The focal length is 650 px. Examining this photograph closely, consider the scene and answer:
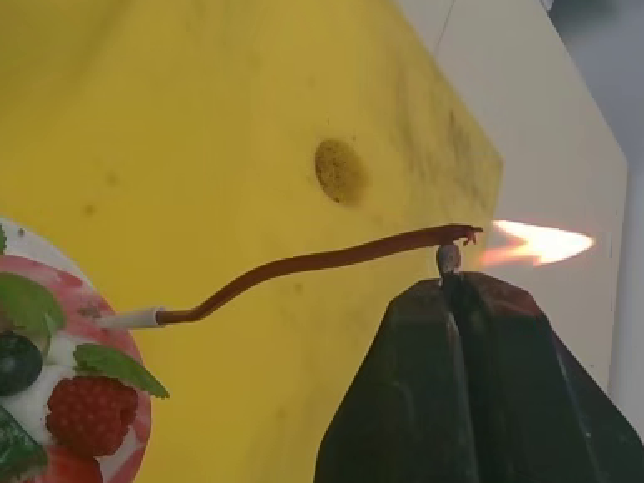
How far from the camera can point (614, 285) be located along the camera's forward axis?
736mm

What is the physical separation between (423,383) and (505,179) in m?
0.51

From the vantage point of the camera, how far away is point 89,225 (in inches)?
10.17

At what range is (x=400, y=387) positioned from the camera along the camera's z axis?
0.07 m

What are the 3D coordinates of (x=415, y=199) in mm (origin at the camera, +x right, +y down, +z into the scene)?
(61, -28, 431)

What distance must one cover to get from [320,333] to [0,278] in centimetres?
19.7

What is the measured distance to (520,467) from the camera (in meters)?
0.06

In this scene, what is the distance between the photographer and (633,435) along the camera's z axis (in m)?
0.06

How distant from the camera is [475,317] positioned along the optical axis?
0.08 metres

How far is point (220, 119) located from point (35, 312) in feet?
0.54

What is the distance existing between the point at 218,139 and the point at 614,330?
0.57 metres

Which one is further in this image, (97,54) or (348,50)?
(348,50)

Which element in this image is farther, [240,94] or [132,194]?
[240,94]

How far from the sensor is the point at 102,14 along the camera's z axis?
27.7 cm

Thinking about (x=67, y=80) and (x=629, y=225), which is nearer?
(x=67, y=80)

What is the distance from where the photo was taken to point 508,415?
6.5cm

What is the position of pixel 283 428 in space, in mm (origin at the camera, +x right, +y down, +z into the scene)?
(-18, 89, 319)

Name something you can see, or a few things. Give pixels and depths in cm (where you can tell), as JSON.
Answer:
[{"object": "flame", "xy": [541, 243]}, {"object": "short match", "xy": [448, 258], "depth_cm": 10.8}]
